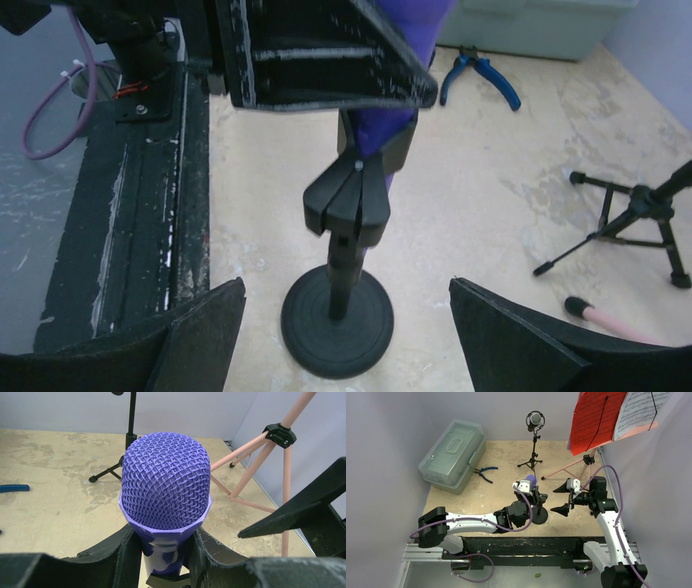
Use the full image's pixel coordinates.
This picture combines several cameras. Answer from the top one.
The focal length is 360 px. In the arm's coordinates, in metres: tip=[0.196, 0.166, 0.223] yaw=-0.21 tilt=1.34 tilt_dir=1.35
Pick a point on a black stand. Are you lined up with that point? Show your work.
Black stand: pixel (337, 323)
Spot straight below the gripper: (335, 370)
Offset right in the image: about 0.000 m
Offset up in the image: about 0.041 m
Image right, in the arm's axes = (cos(yaw), sin(yaw)) = (cos(-0.21), sin(-0.21)) = (0.978, -0.208)
Image up, in the arm's axes = (-sin(yaw), cos(yaw)) = (0.208, 0.978)
Move = offset right * image right + offset up * image up = 0.000 * (0.978, -0.208) + 0.041 * (0.208, 0.978) = (0.009, 0.040) m
Goal = tip + move = (0.196, 0.166) + (0.009, 0.040) = (0.205, 0.206) m
Distance to move = sqrt(0.009^2 + 0.040^2) = 0.041 m
Lined up (within 0.02 m)? 0.041 >= 0.02, so no
